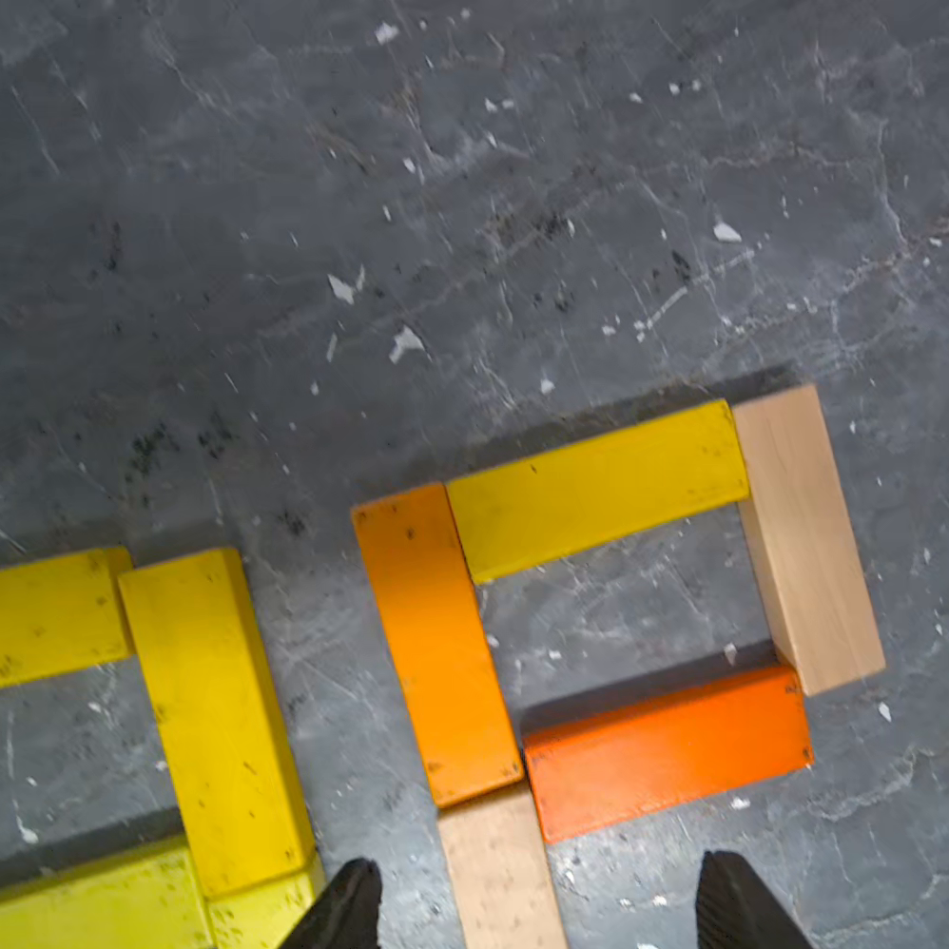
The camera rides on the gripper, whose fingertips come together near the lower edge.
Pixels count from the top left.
**lateral offset of the orange bar seen at (x=725, y=734) from the gripper fingers? Give it in cm. Round it.**
Right 6 centimeters

**Is the gripper going to be short of the orange bar seen at (x=725, y=734) even after moving 20 centimeters in the direction it points?**
No

